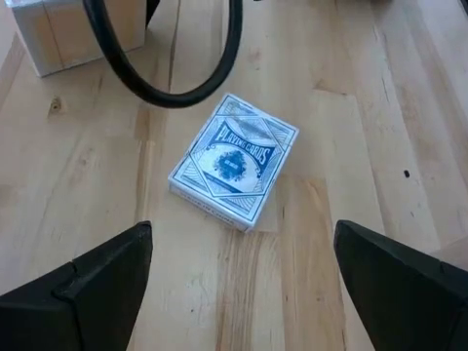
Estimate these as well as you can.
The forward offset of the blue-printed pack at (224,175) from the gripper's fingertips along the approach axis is 11.0 centimetres.
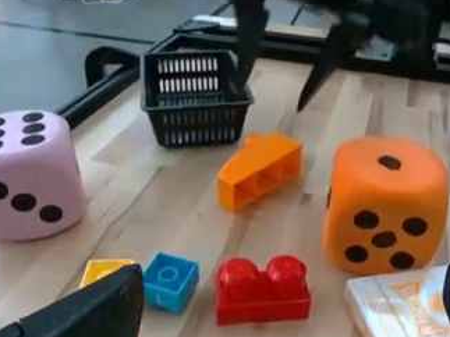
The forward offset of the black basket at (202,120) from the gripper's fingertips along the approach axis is 36.6 centimetres.
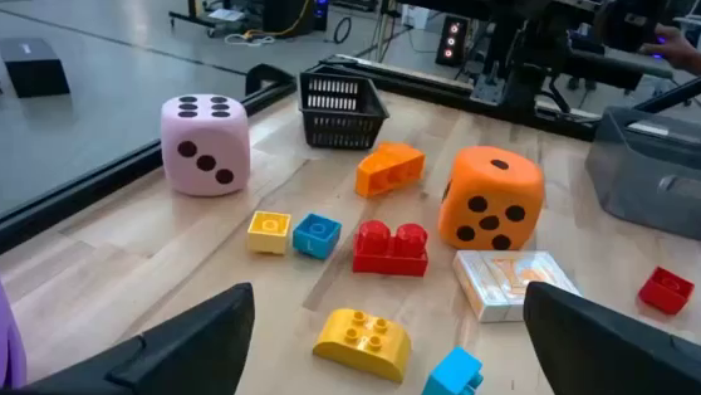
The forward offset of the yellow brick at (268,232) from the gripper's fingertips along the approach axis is 22.5 centimetres.
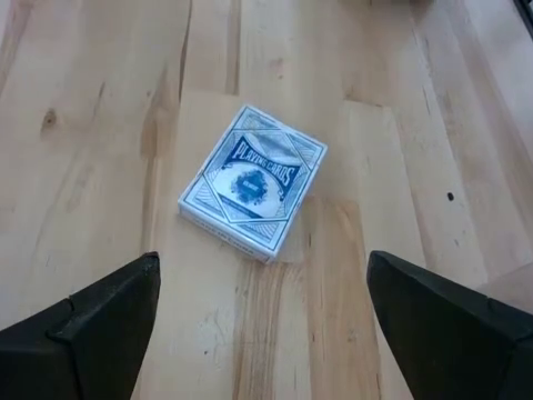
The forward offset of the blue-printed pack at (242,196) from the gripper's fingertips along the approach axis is 11.1 centimetres.
